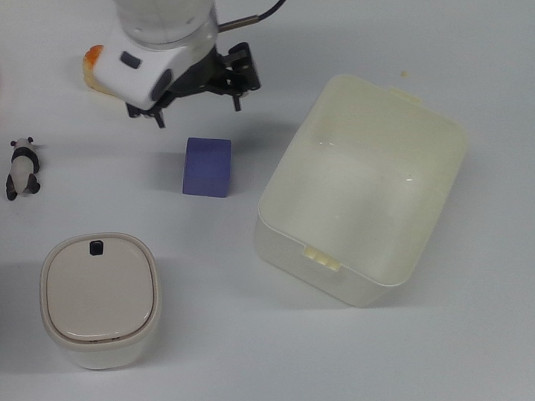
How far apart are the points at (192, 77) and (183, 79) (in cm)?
0.9
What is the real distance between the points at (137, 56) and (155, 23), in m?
0.044
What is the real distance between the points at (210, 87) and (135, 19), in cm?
17.0
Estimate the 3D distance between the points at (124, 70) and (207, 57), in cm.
9.4
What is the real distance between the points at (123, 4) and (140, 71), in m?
0.068
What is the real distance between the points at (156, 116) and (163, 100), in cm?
4.8
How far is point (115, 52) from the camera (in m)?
0.602
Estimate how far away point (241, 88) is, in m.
0.742
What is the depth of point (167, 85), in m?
0.667
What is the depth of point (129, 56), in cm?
59.7
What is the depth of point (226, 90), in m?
0.723
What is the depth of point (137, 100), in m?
0.596
